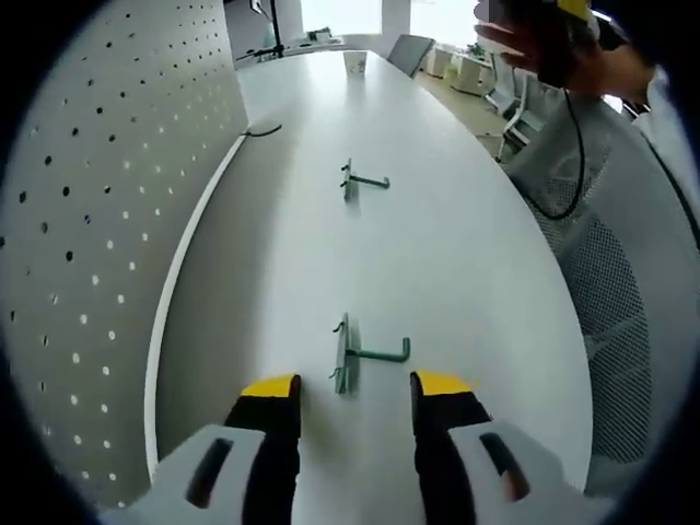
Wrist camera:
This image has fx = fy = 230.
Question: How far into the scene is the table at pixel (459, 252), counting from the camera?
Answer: around 0.17 metres

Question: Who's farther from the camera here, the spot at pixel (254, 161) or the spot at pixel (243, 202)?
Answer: the spot at pixel (254, 161)

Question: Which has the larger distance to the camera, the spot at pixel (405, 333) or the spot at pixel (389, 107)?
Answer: the spot at pixel (389, 107)

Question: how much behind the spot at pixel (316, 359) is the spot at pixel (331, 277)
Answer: around 0.03 metres

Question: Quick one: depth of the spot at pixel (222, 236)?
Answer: around 0.18 metres

